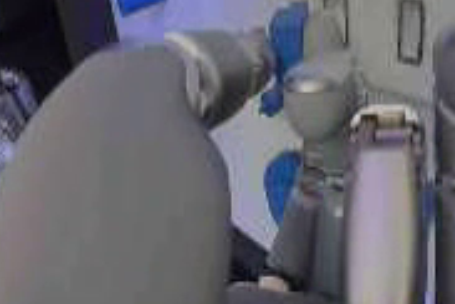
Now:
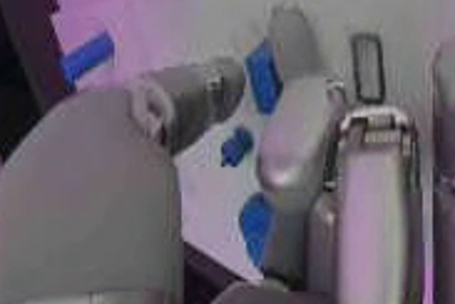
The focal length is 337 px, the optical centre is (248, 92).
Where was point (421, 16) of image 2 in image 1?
out of view
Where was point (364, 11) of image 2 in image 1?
out of view
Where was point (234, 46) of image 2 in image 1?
out of view
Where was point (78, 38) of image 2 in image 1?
out of view
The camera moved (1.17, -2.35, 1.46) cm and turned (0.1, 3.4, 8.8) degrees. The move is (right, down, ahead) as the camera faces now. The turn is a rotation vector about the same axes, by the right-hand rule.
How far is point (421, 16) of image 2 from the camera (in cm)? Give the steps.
In image 1: out of view, so can't triangulate
Depth: about 10.3 cm
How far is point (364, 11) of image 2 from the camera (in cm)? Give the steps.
In image 1: out of view, so can't triangulate
Depth: about 11.4 cm
